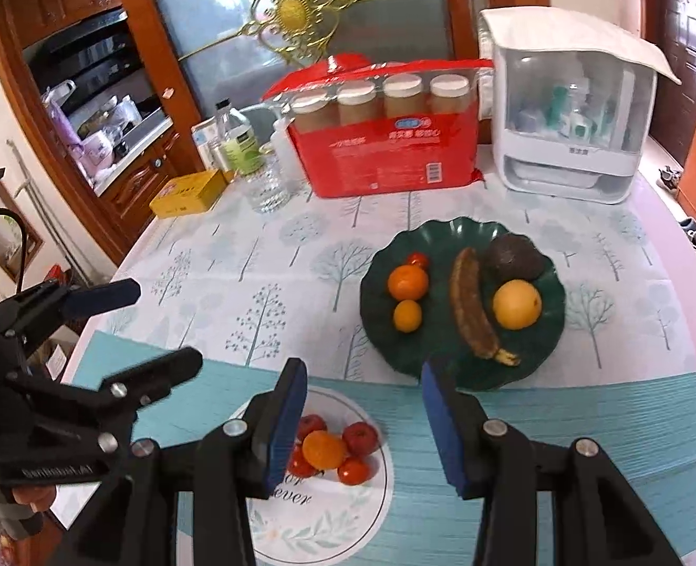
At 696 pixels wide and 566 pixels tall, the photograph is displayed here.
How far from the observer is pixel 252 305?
437 millimetres

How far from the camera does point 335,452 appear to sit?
0.25 meters

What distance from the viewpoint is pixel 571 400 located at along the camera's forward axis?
0.837 ft

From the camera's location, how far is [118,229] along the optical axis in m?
1.19

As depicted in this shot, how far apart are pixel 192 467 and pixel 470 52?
2.203ft

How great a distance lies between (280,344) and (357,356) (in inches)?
3.96

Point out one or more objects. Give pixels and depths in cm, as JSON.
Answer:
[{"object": "green plate", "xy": [389, 341], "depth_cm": 33.6}, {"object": "white plate", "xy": [321, 536], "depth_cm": 23.4}]

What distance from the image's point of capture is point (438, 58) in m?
0.49

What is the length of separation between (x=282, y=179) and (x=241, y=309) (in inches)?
10.45

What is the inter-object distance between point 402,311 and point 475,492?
28.2 centimetres

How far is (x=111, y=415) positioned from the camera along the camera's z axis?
0.302ft

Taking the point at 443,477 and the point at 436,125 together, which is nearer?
the point at 443,477

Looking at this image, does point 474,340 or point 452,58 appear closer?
point 474,340

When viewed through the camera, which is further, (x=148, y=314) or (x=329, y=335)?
(x=148, y=314)

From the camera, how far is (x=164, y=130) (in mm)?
1447

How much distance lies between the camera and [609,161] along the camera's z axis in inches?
13.02

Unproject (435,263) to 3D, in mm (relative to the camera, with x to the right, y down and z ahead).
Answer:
(112, -26, 400)

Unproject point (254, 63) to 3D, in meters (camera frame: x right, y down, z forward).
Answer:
(-0.210, -0.477, 0.560)
